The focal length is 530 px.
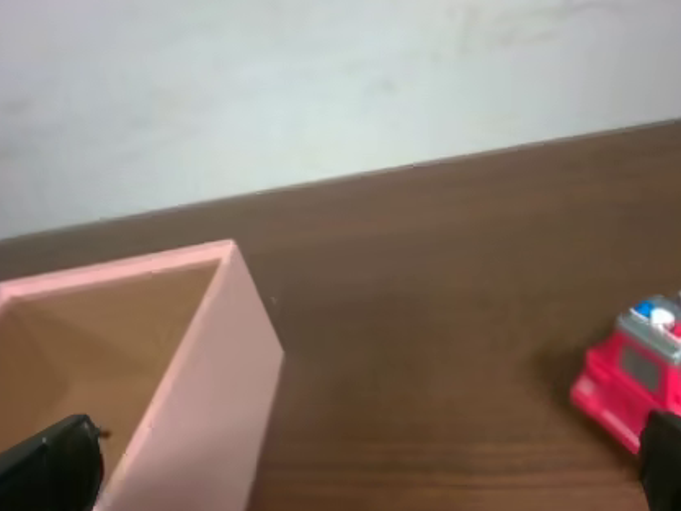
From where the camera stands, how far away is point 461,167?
1.904 ft

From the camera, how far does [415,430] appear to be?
1.019 feet

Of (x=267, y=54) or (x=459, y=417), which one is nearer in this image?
(x=459, y=417)

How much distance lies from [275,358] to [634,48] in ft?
1.51

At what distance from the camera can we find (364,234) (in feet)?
1.69

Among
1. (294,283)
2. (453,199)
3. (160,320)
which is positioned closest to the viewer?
(160,320)

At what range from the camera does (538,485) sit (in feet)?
0.86

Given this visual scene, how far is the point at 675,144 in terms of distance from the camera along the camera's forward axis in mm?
501

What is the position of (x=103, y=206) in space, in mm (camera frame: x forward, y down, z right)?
(721, -66, -318)

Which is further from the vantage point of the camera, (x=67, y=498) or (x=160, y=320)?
(x=160, y=320)

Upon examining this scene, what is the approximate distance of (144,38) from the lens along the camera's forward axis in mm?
592

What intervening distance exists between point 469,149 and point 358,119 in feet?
0.43

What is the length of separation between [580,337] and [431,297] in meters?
0.11

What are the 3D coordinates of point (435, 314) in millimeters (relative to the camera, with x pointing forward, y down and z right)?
(392, 43, 70)

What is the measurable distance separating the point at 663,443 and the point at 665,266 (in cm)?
33.0

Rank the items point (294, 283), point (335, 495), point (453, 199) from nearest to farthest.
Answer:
point (335, 495), point (294, 283), point (453, 199)

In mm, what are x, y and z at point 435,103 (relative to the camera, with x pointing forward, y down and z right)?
(582, -168, 105)

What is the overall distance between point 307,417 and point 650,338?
0.21 m

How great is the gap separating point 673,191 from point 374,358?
294 mm

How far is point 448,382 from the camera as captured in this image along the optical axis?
0.33 meters

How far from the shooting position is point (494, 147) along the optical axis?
0.60 m

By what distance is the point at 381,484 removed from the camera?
28.8 cm

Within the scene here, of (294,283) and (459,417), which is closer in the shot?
(459,417)
